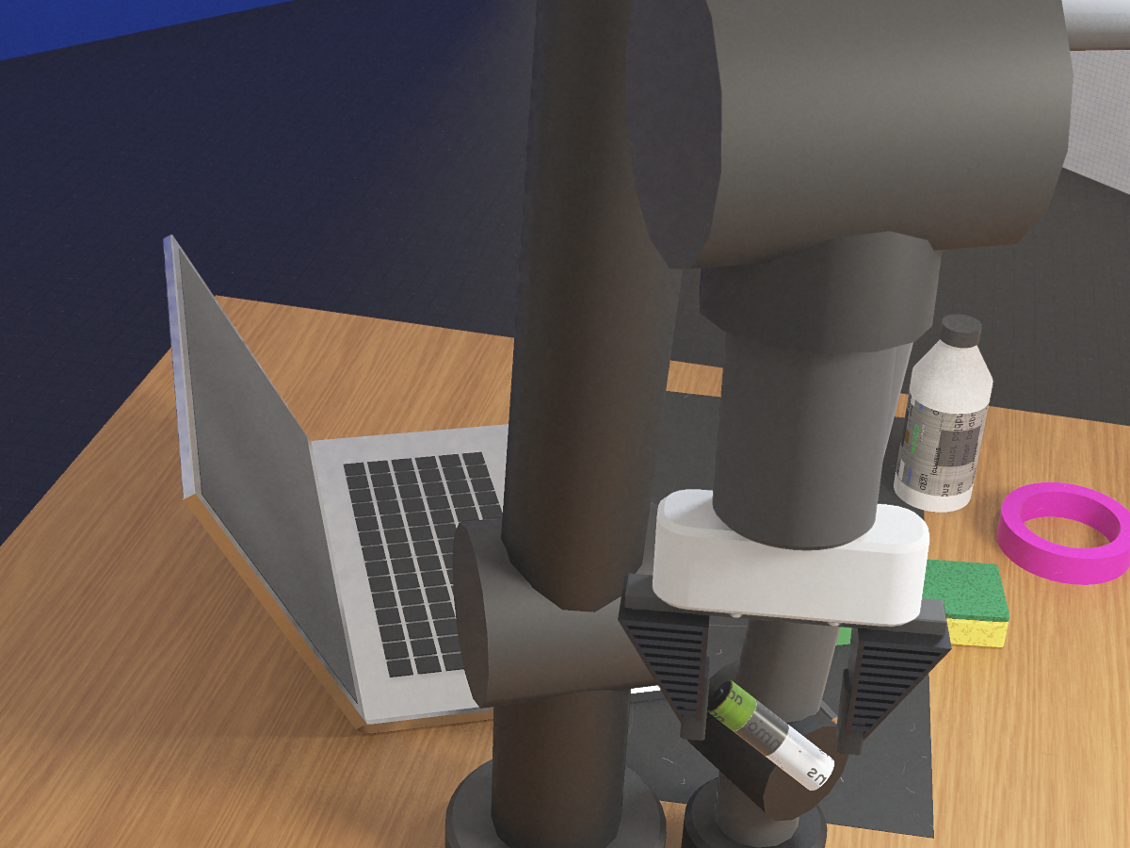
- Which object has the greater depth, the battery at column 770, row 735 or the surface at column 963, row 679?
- The surface at column 963, row 679
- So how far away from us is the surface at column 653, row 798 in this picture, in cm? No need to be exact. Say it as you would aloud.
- One hundred six centimetres
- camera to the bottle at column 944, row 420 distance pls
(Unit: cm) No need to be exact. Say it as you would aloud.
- One hundred thirty-six centimetres
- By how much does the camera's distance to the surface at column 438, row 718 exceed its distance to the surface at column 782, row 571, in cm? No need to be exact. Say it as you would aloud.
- Fifty-five centimetres
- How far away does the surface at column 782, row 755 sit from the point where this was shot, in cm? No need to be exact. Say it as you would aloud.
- Sixty-five centimetres
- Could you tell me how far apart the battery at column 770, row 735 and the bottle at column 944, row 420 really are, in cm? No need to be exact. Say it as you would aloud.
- Seventy-five centimetres
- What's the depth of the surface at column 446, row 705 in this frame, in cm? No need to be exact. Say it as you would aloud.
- One hundred sixteen centimetres
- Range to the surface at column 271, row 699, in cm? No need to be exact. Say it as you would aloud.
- One hundred eighteen centimetres
